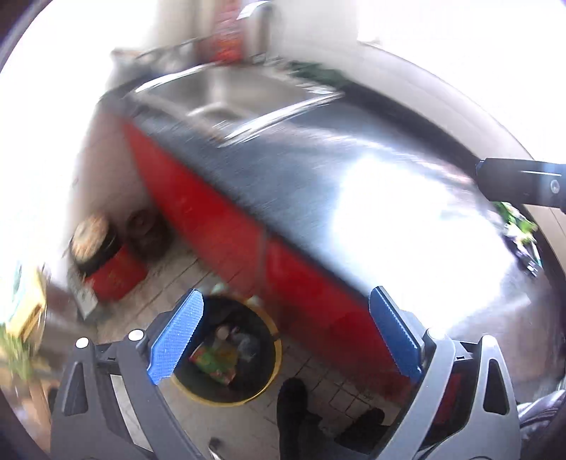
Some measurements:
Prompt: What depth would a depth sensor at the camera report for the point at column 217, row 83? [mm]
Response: 606mm

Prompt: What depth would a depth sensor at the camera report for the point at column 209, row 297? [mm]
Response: 432mm

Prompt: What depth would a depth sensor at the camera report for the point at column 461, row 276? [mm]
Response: 218mm

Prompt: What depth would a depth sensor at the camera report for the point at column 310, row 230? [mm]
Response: 228mm

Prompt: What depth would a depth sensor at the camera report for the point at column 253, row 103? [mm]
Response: 631mm

